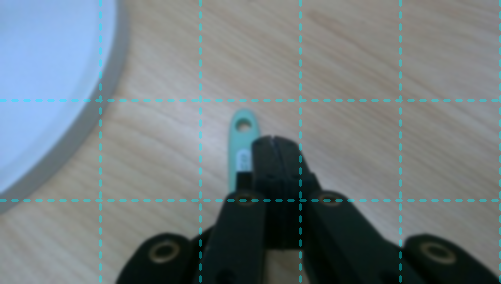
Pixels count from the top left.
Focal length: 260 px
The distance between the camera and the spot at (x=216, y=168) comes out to 121 millimetres.
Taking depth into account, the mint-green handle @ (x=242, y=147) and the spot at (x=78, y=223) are 85 millimetres apart.
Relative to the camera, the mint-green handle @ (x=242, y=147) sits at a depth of 100 millimetres.
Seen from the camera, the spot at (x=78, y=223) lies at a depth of 117 millimetres.
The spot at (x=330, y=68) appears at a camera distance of 134 millimetres.
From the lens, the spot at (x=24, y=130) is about 125 millimetres away.
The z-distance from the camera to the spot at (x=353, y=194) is 112 millimetres.
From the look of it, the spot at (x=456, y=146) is 115 millimetres from the camera.
